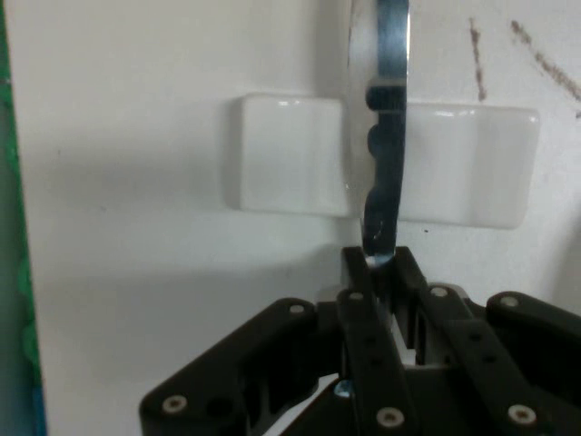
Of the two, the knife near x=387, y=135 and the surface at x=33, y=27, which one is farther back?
the surface at x=33, y=27
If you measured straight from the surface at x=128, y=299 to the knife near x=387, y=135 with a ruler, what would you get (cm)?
about 11.8 centimeters
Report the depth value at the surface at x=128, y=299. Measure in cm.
about 21.7 centimeters
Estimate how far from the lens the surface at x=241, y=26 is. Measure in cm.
about 20.5 centimeters
